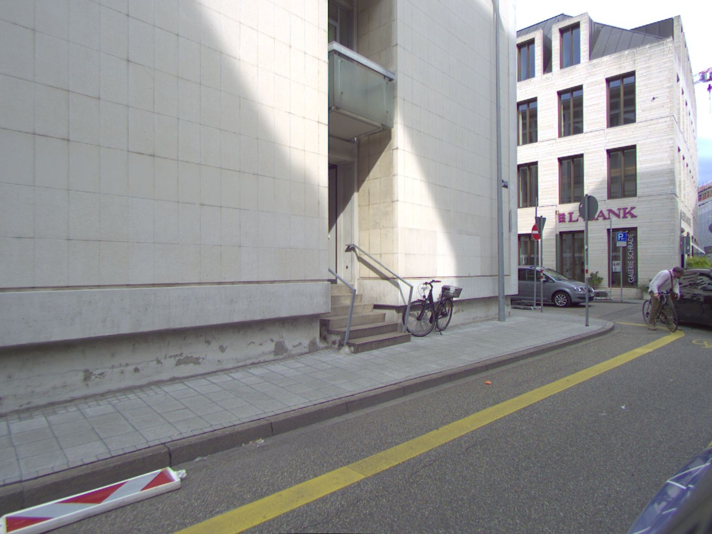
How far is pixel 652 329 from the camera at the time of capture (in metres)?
10.9

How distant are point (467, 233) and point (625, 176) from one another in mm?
17515

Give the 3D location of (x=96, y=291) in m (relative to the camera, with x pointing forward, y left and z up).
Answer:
(4.64, 2.83, -0.26)

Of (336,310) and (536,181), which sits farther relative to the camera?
(536,181)

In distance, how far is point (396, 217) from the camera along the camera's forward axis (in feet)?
29.2

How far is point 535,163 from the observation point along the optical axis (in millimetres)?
27907

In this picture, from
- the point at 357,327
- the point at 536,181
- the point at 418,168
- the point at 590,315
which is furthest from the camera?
the point at 536,181

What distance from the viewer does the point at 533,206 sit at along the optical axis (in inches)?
1050

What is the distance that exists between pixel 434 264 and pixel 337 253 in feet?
7.08

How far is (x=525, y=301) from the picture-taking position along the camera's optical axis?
16.9 metres

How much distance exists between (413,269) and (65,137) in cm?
652

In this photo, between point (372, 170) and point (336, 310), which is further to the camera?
point (372, 170)

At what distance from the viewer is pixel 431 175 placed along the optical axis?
9701 millimetres

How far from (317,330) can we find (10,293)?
170 inches

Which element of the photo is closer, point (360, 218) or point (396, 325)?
point (396, 325)

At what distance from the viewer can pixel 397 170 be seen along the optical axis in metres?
8.87

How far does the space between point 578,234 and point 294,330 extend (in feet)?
86.7

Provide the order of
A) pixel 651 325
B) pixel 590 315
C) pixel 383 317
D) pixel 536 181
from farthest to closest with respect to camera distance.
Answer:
pixel 536 181
pixel 590 315
pixel 651 325
pixel 383 317

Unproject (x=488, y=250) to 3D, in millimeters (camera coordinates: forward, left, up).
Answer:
(11800, -3443, 421)

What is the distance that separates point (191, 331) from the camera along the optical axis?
5606mm

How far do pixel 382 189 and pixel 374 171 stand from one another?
1.48 feet

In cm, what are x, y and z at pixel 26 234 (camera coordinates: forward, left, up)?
(418, 327, 31)

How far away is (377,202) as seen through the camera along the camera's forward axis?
362 inches
